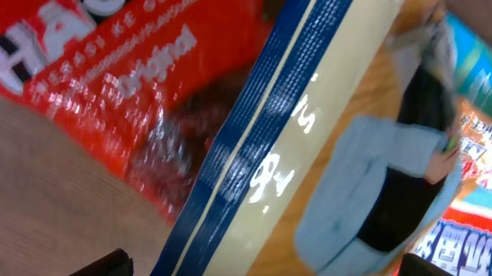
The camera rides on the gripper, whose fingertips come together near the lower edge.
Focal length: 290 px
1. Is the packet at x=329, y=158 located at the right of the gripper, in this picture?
yes
